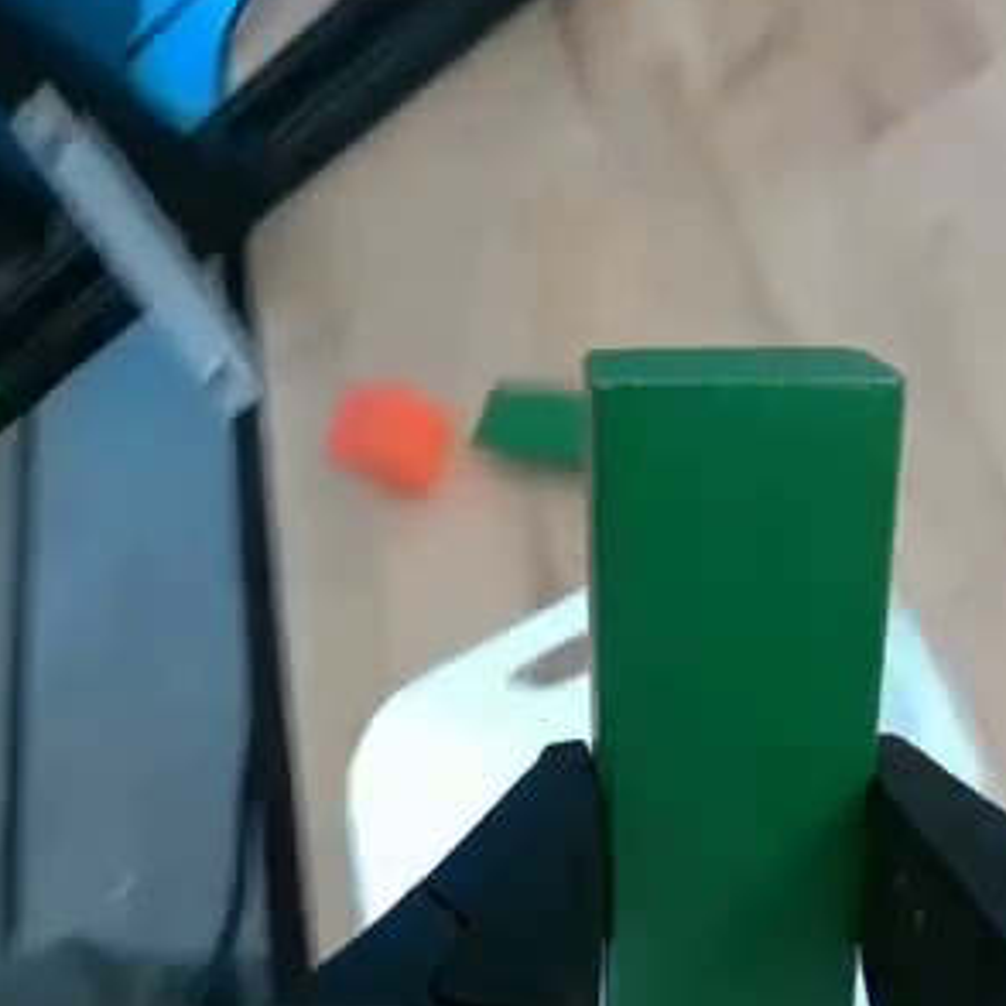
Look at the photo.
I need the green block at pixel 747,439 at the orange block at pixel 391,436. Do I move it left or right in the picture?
Left
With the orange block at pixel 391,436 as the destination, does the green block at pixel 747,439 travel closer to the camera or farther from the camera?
Farther
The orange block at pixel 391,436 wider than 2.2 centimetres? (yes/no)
Yes
